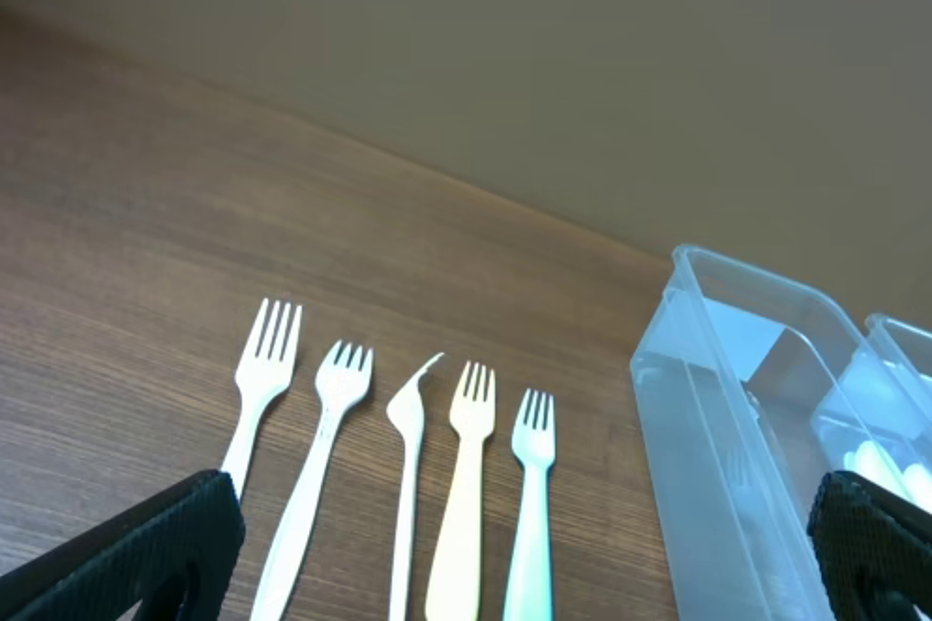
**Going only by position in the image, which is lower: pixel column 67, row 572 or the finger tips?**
pixel column 67, row 572

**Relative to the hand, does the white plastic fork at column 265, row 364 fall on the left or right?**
left

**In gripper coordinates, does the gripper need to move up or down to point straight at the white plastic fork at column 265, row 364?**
down

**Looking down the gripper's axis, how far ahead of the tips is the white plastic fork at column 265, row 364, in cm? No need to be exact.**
20 cm

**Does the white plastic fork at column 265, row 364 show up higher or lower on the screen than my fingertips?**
higher

